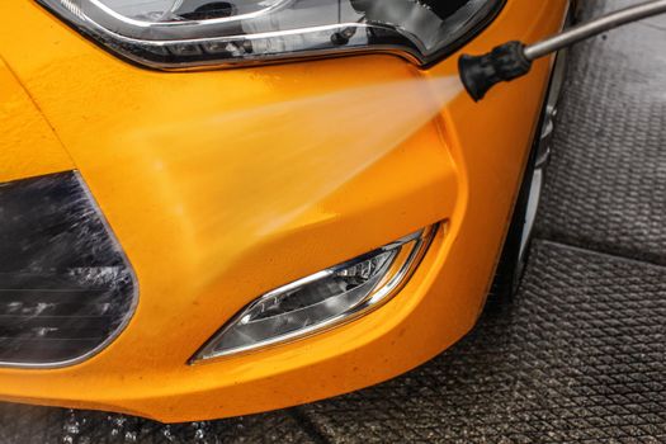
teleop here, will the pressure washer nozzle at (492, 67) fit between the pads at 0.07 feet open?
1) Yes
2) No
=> 2
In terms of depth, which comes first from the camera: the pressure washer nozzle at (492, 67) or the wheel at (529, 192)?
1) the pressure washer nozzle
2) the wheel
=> 1
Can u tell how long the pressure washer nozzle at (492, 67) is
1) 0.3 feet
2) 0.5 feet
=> 1
